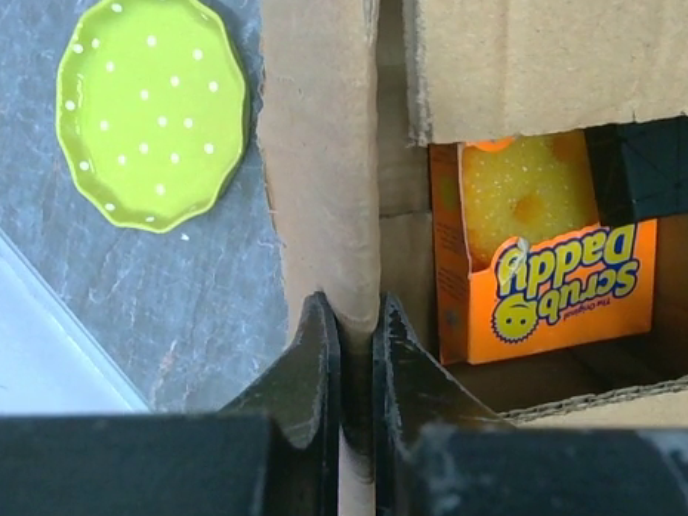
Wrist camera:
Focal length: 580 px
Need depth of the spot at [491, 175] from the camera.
Approx. 10.3 inches
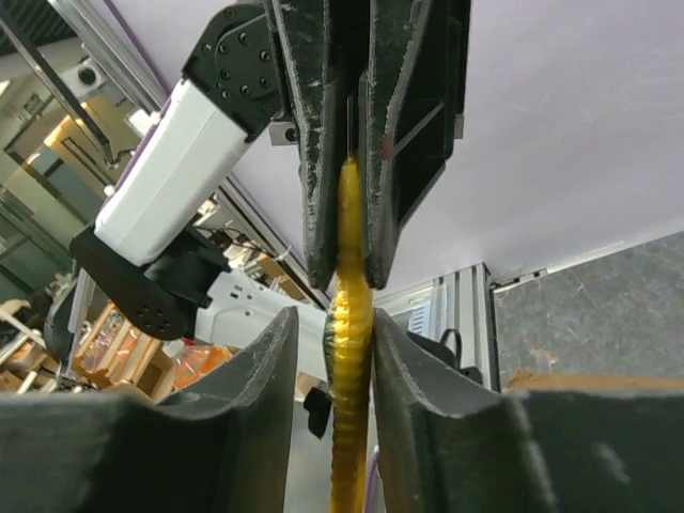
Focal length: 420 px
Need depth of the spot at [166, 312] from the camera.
Approx. 14.4 inches
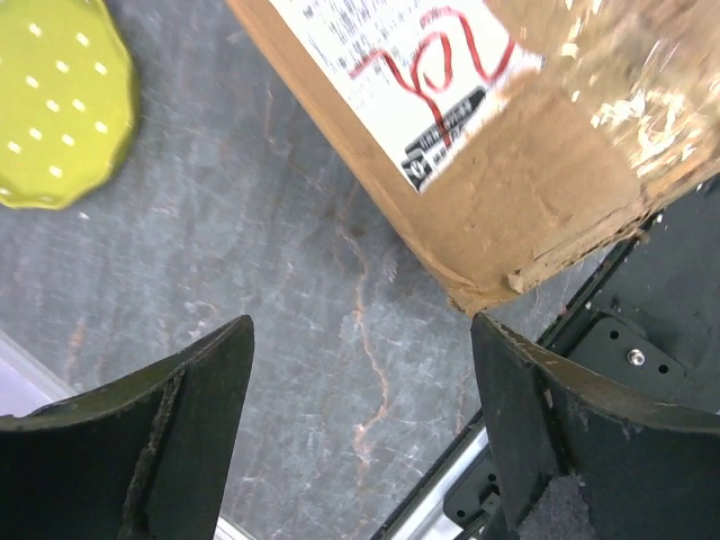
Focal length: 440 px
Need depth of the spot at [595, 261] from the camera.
Approx. 12.4 inches
